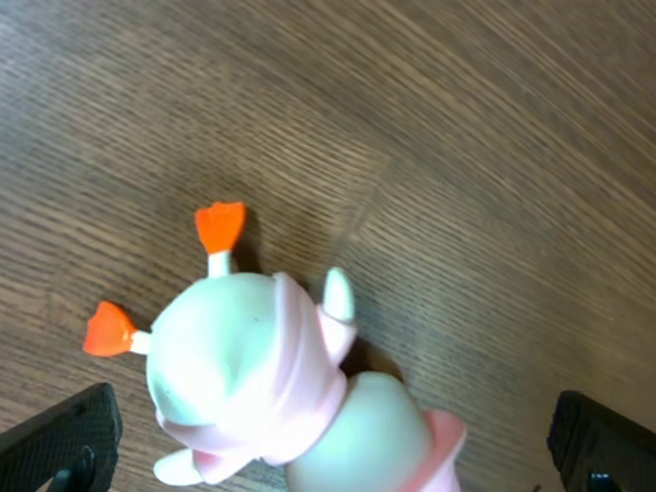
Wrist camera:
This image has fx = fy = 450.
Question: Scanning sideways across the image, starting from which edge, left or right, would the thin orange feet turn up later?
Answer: Right

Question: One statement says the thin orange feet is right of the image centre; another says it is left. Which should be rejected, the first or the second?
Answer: The first

